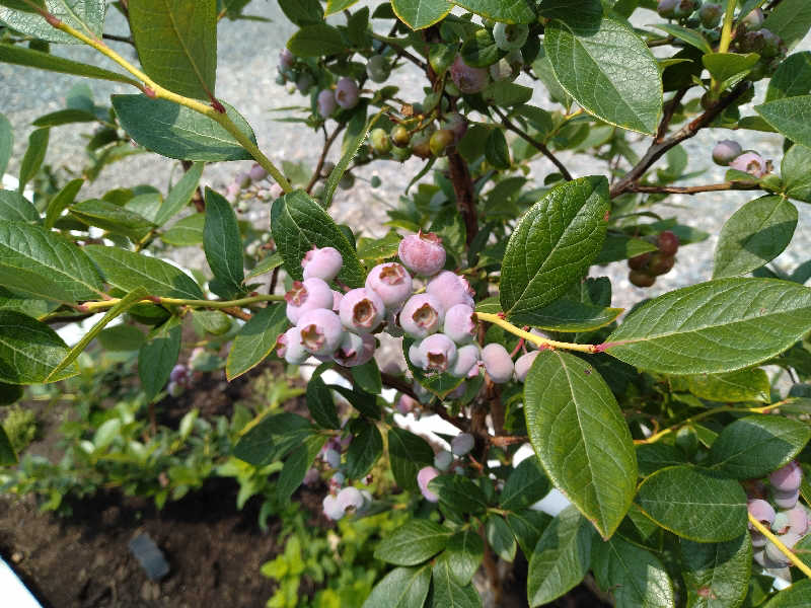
Depth reading at the leaf stem at (175, 97)? The depth is 179mm.
From the brown branch at (676, 140), how far is the leaf stem at (175, 97)? I get 165mm.
What length does the cluster of pink blueberries at (393, 315) have? Maybe 64mm.
Would the green leaf at (581, 438) make it through a 10mm-wide passage? True or false? false
How long is the pink blueberry at (307, 297) please? Looks like 12mm.
Work out how long the green leaf at (581, 438) is. 44mm, roughly.
